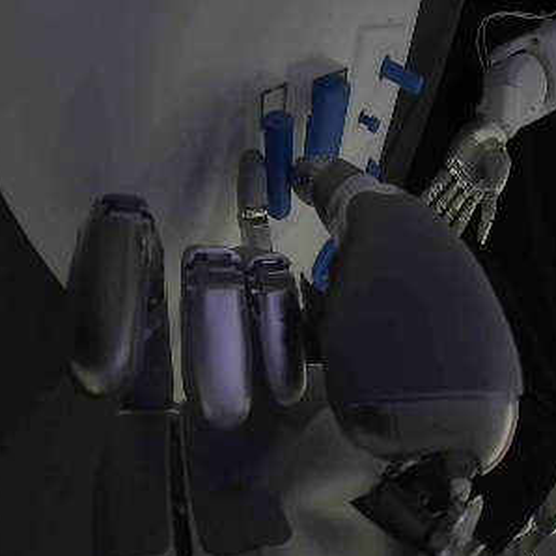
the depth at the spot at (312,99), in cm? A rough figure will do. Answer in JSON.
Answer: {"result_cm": 13}
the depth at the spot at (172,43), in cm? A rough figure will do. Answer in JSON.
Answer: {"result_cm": 8}
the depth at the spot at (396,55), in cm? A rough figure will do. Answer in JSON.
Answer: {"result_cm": 22}
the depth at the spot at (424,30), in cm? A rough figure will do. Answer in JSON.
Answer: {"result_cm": 25}
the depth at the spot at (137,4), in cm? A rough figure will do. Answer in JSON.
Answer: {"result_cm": 6}
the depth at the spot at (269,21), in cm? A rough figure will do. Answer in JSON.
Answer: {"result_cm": 10}
